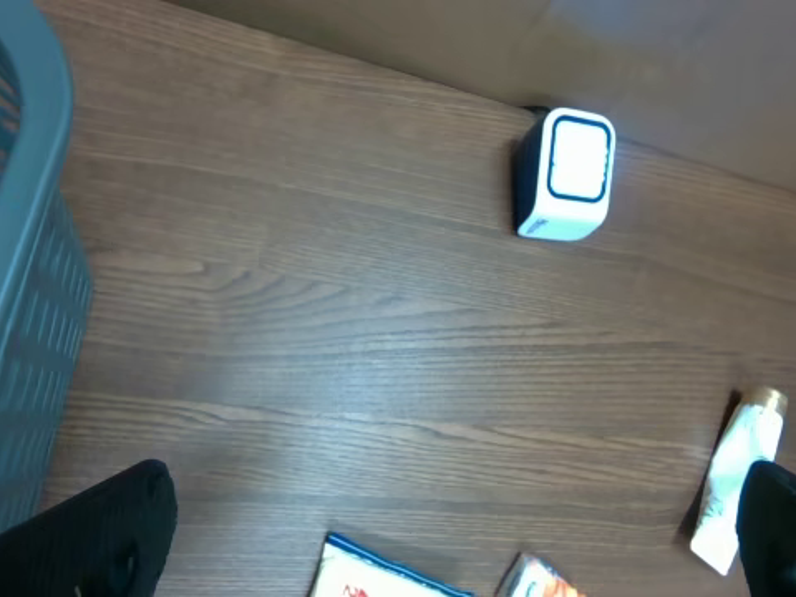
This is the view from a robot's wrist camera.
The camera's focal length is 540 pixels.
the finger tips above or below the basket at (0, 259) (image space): Below.
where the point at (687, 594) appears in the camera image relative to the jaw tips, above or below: Below.
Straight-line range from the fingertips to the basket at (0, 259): 8 inches.
